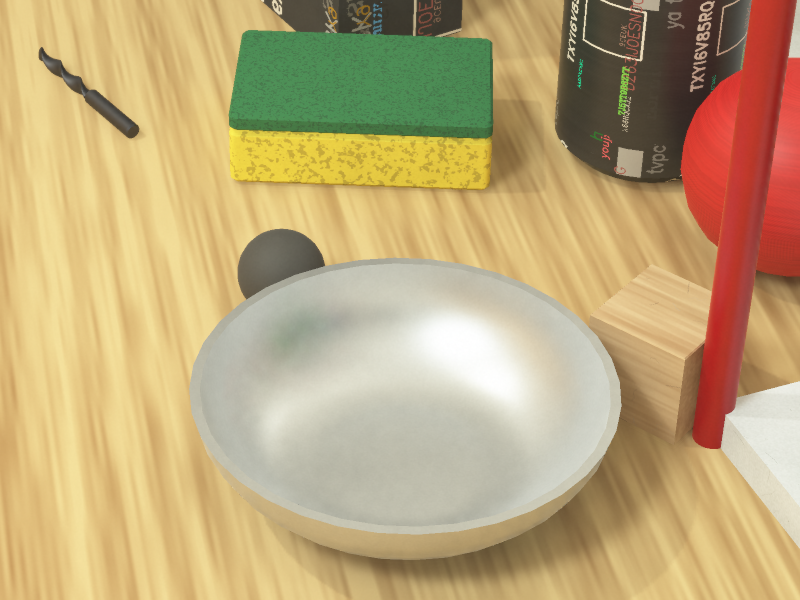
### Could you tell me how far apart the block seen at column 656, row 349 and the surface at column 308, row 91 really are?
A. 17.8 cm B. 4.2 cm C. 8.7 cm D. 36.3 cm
A. 17.8 cm

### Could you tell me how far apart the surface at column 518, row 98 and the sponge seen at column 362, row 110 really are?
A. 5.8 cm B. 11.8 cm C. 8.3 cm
C. 8.3 cm

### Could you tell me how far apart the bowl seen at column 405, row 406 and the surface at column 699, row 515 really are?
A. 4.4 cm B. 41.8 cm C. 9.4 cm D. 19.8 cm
C. 9.4 cm

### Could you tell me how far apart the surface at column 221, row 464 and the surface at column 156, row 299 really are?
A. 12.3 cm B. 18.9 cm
A. 12.3 cm

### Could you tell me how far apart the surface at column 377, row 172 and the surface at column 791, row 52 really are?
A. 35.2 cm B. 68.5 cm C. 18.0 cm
C. 18.0 cm

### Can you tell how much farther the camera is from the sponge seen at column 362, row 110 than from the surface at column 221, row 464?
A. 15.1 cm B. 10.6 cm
A. 15.1 cm

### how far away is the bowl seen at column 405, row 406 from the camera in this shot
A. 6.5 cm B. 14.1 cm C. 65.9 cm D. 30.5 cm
C. 65.9 cm

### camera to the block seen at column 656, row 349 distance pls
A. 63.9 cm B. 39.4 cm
A. 63.9 cm

